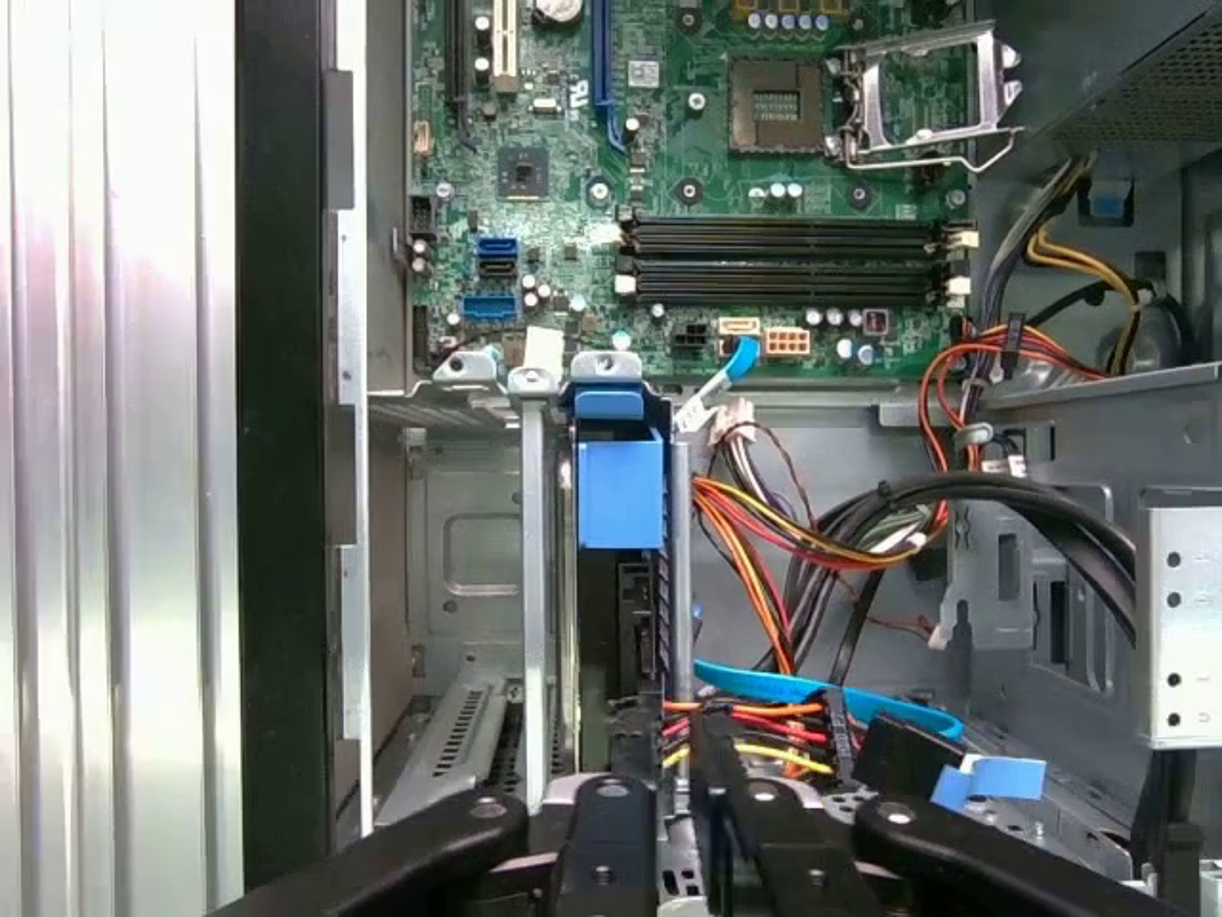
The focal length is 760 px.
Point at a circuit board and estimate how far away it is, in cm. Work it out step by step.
Pixel: (684, 113)
Edge pixels: (413, 190), (969, 190)
Size in pixels = 969 - 413 = 556 px
Actual size: about 24.3 cm
Distance from the camera = focal length * actual size / size in pixels = 760 * 24.3 / 556 = 33.2 cm
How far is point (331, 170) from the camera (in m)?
0.17
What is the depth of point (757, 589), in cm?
26.8
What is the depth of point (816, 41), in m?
0.33
